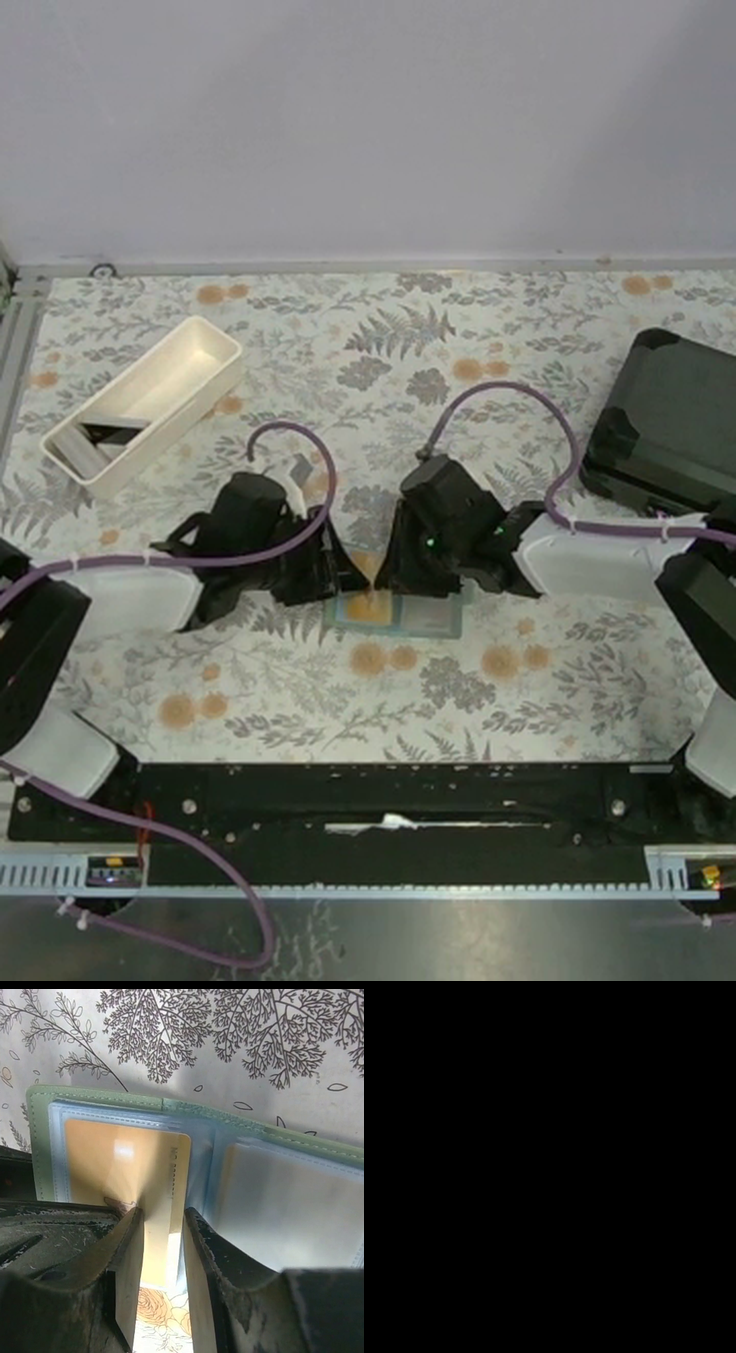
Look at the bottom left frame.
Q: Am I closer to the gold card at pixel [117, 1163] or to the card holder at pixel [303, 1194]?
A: The gold card
